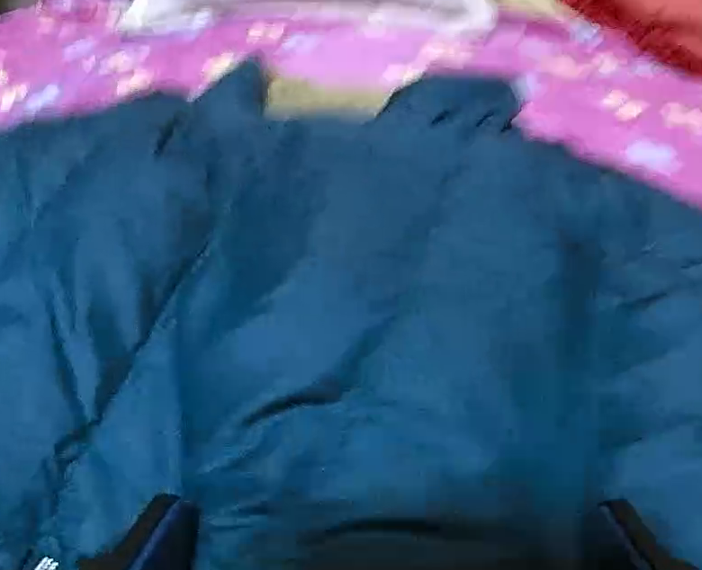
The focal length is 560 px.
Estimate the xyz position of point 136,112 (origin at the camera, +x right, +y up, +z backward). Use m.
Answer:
(-0.124, 0.102, -0.293)

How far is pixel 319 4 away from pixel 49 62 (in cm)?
30.6

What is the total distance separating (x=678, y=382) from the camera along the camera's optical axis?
12.4 centimetres

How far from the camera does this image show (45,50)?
55.4cm

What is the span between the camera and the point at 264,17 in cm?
54.9

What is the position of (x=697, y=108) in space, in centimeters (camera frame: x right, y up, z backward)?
(31.5, 17.6, -42.2)

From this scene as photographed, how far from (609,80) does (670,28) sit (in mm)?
278

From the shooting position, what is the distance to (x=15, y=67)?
0.512m

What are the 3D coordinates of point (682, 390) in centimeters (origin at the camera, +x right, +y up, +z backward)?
(8.6, -2.5, -12.2)

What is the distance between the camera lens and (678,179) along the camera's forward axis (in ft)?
1.017

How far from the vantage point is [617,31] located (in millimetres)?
625

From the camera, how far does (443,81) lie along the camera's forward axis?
10.76 inches

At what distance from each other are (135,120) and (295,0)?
35.5cm

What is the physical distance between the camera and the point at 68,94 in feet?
1.422

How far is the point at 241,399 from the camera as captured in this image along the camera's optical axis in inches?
5.71

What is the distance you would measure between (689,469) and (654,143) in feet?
1.014

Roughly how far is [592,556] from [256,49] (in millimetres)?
485
